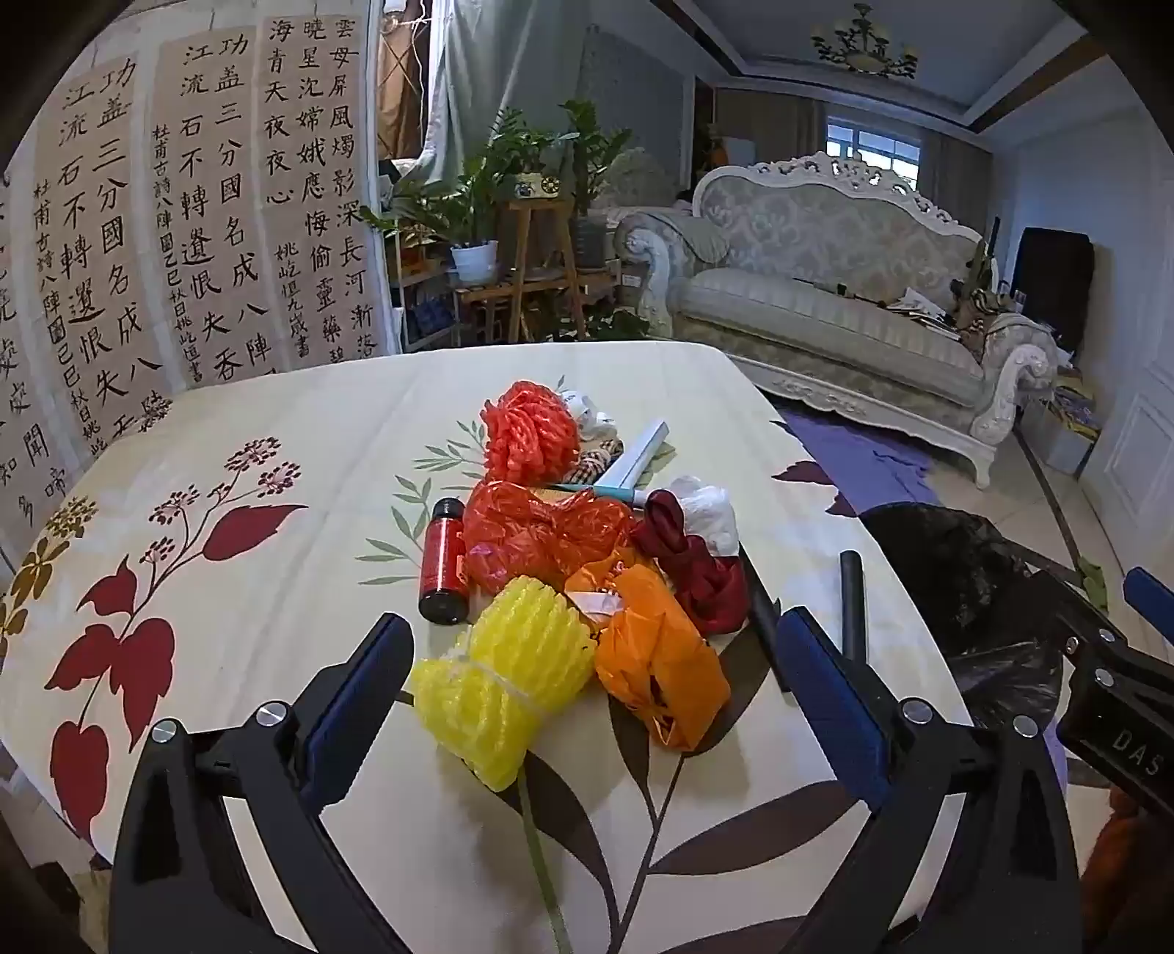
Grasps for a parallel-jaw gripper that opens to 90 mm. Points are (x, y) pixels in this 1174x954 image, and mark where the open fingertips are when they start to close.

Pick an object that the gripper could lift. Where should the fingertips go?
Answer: [[806, 594], [890, 608]]

